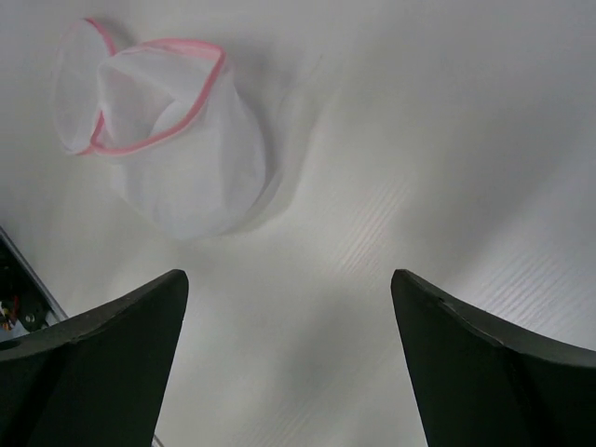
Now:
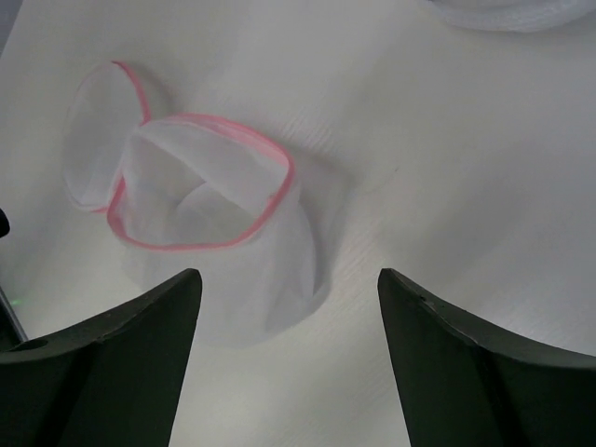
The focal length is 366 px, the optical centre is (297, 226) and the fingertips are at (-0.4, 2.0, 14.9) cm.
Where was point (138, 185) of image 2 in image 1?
[112, 110]
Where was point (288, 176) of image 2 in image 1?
[220, 60]
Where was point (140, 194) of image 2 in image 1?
[114, 117]
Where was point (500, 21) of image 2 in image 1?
out of view
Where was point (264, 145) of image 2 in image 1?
[205, 50]
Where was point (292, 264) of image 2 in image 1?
[243, 151]
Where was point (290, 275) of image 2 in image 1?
[241, 159]
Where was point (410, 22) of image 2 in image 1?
out of view
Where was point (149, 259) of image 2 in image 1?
[127, 168]
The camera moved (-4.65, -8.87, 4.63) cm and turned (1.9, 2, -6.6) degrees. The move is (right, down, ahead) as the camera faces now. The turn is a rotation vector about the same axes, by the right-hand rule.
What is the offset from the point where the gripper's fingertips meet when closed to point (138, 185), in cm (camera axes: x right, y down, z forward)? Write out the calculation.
Match in image 1: (112, 110)
Lens distortion: small
Corrected for the turn = (112, 110) rotated by (-1.9, -2, 6.6) degrees = (112, 100)
Shift in y = 100 − 185 = -85 px
Pixels from centre = 100 − 226 = -126 px
Depth = (focal length × move down − pixels from centre × move ahead) / shift = (366 × (-8.87) − (-126) × 4.63) / (-85) = (-3246.42 − (-583.38)) / (-85) = -2663.04 / (-85) = 31.3 cm
Right of the camera ≈ -13.8 cm
Down from the camera ≈ -3.5 cm
Offset = (right, down, depth) − fingertips = (-13.8, -3.5, 31.3) − (-0.4, 2.0, 14.9) = (-13.4, -5.5, 16.4) cm
If I closed now, would that point be between the fingertips? no
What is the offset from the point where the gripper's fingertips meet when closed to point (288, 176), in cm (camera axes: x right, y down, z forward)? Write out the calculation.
Match in image 1: (220, 60)
Lens distortion: small
Corrected for the turn = (220, 60) rotated by (-1.9, -2, 6.6) degrees = (227, 65)
Shift in y = 65 − 176 = -111 px
Pixels from centre = 65 − 226 = -161 px
Depth = (focal length × move down − pixels from centre × move ahead) / shift = (366 × (-8.87) − (-161) × 4.63) / (-111) = (-3246.42 − (-745.43)) / (-111) = -2500.99 / (-111) = 22.5 cm
Right of the camera = (x − centre x) × depth / focal length = (288 − 297) × 22.5 / 366 = -0.6 cm
Down from the camera = (y − centre y) × depth / focal length = (176 − 226) × 22.5 / 366 = -3.1 cm
Offset = (right, down, depth) − fingertips = (-0.6, -3.1, 22.5) − (-0.4, 2.0, 14.9) = (-0.2, -5.1, 7.6) cm
If I closed now, would that point be between the fingertips? no
